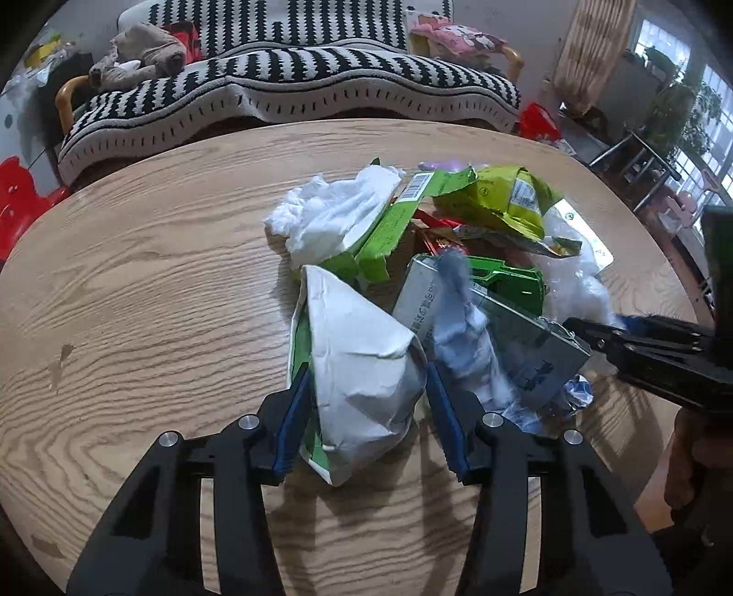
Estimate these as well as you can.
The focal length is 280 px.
Q: What's the camera's distance to the crumpled white bag at (362, 362)?
(a) 179 millimeters (b) 331 millimeters (c) 96 millimeters (d) 52 millimeters
A: c
Q: Checking: how far is the striped sofa at (293, 78) from my camera right now?
(a) 985 millimeters (b) 558 millimeters
A: b
Q: So how far away from us is the point at (162, 110) in this picture?
(a) 264 millimeters (b) 792 millimeters (c) 457 millimeters
A: c
Q: What is the depth value of the wooden table at (138, 284)?
(a) 74 millimeters (b) 157 millimeters (c) 108 millimeters (d) 229 millimeters
A: b
Q: i need the depth for the point at (447, 158)
(a) 158 millimeters (b) 81 millimeters (c) 306 millimeters
A: c
